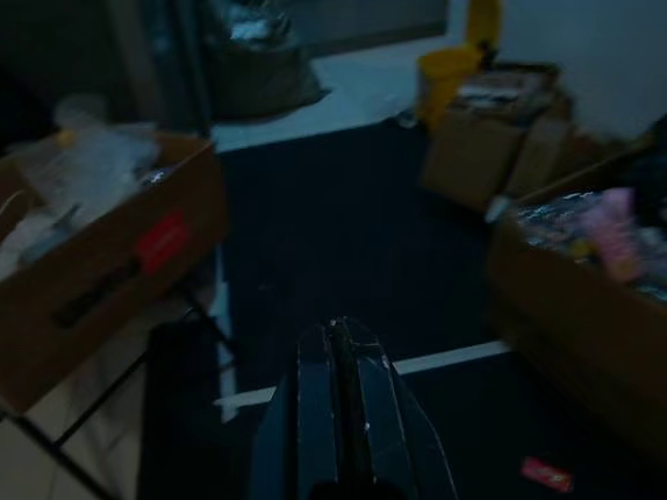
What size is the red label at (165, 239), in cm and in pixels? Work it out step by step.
Real size ~ 9.2 cm
Endpoints: (140, 262), (185, 222)
Apparent size = sqrt((185 - 140)**2 + (262 - 222)**2) = 60 px
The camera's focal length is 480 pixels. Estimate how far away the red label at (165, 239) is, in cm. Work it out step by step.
Depth = focal length * real size / apparent size = 480 * 9.2 / 60 = 73.6 cm
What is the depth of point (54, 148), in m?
0.778
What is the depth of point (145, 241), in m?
0.665
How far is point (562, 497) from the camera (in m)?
0.789
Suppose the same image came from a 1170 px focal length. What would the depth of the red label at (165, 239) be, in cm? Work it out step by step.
Depth = focal length * real size / apparent size = 1170 * 9.2 / 60 = 179.4 cm
